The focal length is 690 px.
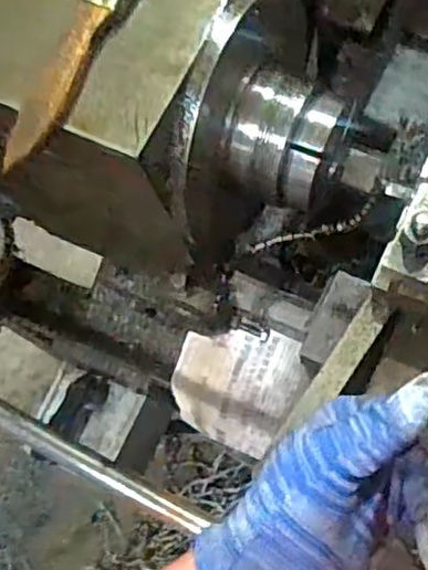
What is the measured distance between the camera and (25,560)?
1.323 m

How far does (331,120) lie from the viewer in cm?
37.9

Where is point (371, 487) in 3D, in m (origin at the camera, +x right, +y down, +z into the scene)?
(0.071, 0.093, 0.298)

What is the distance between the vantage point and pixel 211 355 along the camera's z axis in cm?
58.9

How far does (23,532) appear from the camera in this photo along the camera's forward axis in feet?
4.339

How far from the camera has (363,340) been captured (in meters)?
0.406

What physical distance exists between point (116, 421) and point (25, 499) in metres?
0.751

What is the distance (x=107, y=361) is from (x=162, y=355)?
0.053 metres

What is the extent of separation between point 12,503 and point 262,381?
3.013 ft

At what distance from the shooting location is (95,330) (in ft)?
2.158

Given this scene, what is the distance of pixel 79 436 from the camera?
676mm

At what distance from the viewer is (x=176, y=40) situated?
35.2 cm

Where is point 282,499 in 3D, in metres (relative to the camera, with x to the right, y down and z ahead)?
(0.028, 0.089, 0.275)

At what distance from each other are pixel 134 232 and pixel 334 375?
275 millimetres

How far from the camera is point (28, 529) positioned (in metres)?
1.320

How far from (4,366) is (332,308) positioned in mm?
1127

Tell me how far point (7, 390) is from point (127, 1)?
121.4 cm

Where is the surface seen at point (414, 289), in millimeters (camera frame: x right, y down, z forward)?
(109, 3, 366)
